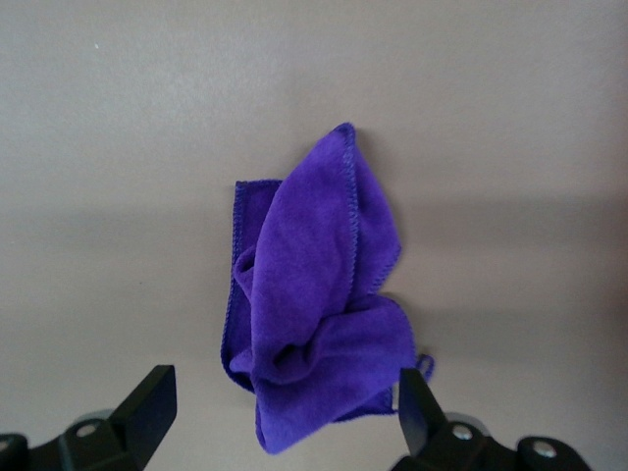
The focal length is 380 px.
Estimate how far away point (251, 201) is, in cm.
24.2
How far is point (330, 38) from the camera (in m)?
0.220
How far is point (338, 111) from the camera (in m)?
0.230
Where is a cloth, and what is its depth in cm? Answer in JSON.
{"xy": [315, 342], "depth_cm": 21.4}
